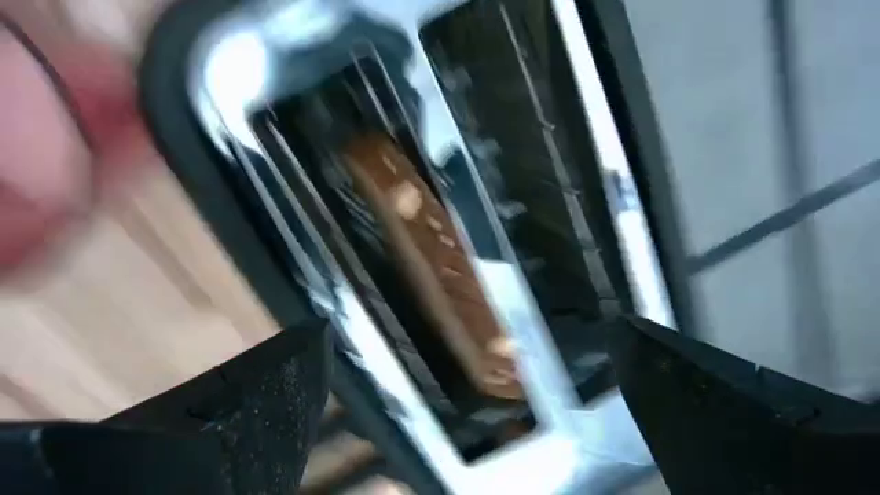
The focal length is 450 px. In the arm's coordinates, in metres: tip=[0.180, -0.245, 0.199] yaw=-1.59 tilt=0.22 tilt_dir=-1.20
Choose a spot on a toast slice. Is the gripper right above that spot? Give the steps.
Toast slice: pixel (428, 268)
Going straight down, the gripper lands at: (450, 280)
Error right in the image: about -0.007 m
Error up in the image: about 0.005 m
Image right, in the arm's axes = (cos(yaw), sin(yaw)) = (cos(-1.59), sin(-1.59)) = (-0.019, -1.000)
Image up, in the arm's axes = (-sin(yaw), cos(yaw)) = (1.000, -0.019)
Move = error right * image right + error up * image up = -0.007 * (-0.019, -1.000) + 0.005 * (1.000, -0.019) = (0.005, 0.007) m
Target = tip + move = (0.180, -0.245) + (0.005, 0.007) = (0.185, -0.238) m
Length of the move = sqrt(0.005^2 + 0.007^2) = 0.009 m
Lined up (within 0.02 m)? 0.009 < 0.02, so yes
